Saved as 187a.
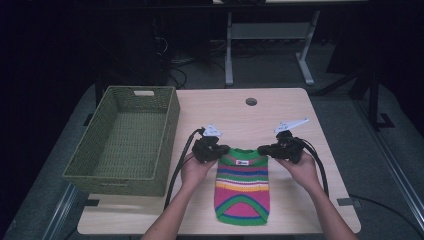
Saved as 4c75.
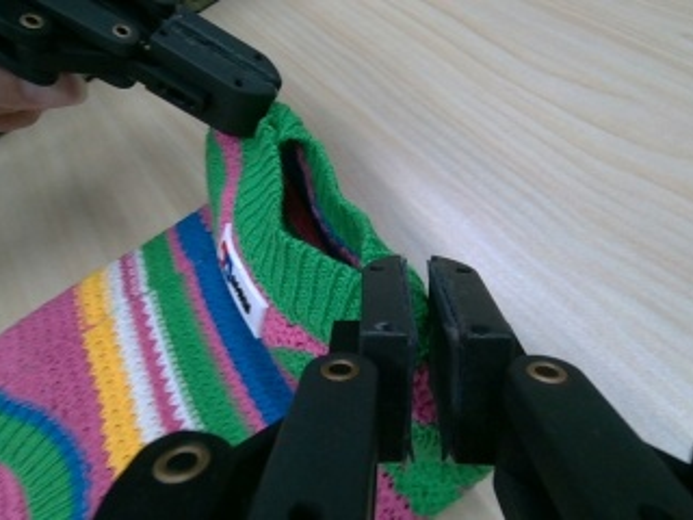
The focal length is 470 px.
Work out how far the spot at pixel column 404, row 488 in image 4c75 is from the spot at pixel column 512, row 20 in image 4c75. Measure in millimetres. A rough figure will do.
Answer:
223 millimetres
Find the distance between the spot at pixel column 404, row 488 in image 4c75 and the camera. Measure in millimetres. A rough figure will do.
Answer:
120 millimetres
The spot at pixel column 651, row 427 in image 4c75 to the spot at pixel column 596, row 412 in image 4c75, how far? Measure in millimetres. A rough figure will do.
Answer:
104 millimetres
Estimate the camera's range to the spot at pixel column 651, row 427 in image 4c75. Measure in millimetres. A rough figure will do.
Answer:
137 millimetres
